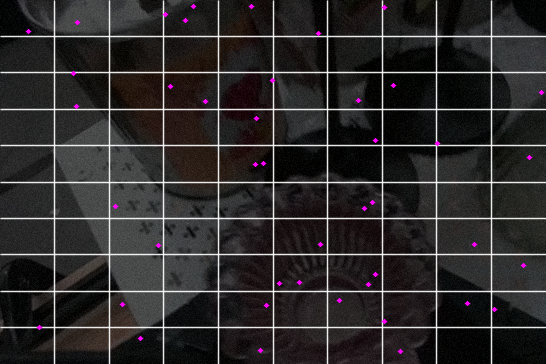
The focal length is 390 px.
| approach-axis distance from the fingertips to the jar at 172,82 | 4 cm. |
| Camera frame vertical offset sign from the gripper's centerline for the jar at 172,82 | Up. |
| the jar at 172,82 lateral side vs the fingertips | Left. |
